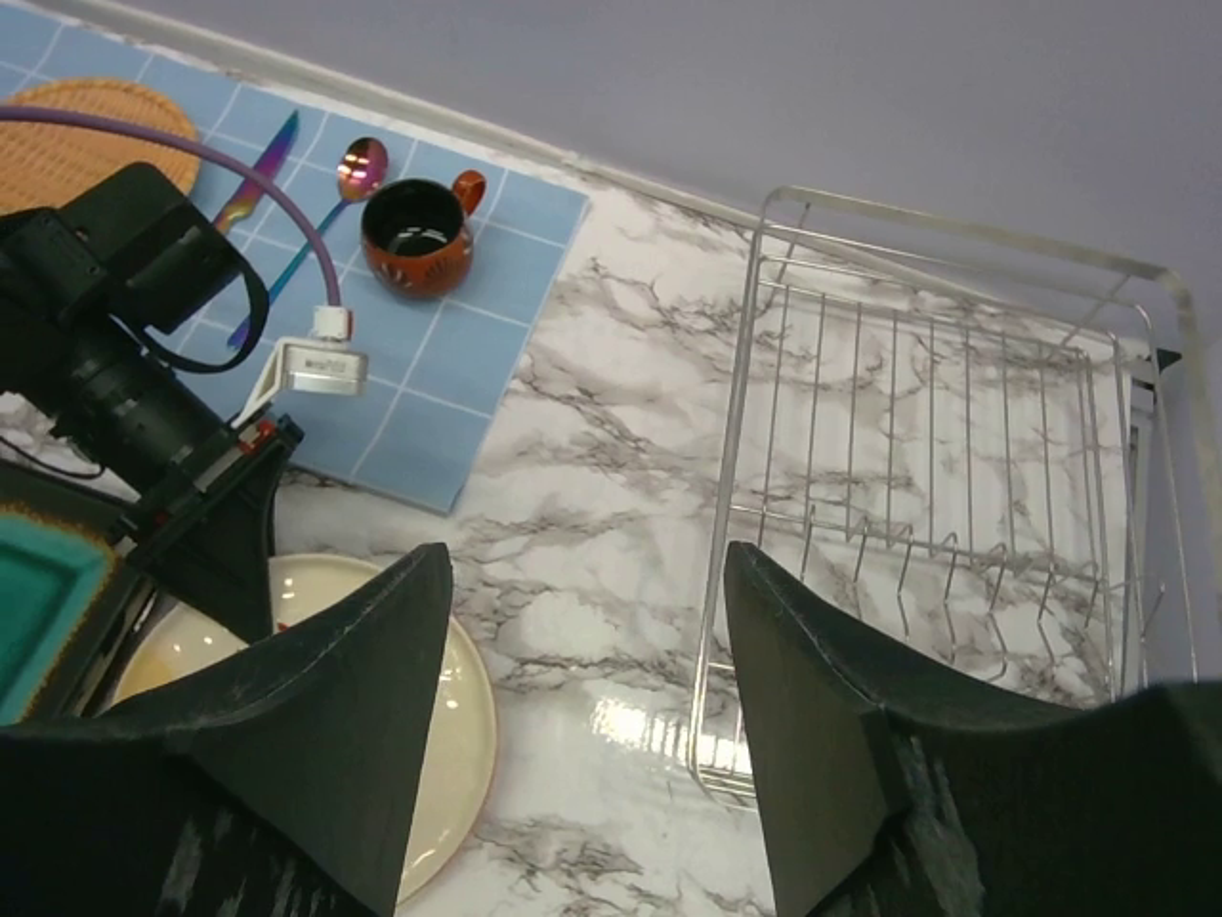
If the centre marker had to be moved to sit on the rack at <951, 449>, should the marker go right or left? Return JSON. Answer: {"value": "right"}
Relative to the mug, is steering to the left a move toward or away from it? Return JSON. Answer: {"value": "toward"}
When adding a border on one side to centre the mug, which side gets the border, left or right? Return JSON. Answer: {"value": "left"}
